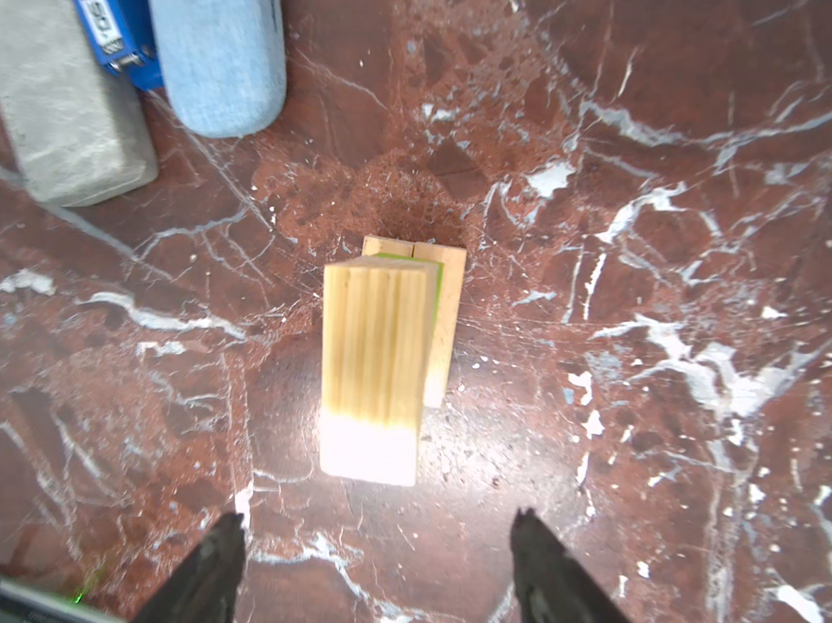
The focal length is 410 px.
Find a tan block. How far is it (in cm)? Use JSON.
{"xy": [375, 339], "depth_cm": 11.9}
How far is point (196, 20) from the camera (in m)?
0.198
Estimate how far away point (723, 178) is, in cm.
19.4
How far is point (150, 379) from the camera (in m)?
0.280
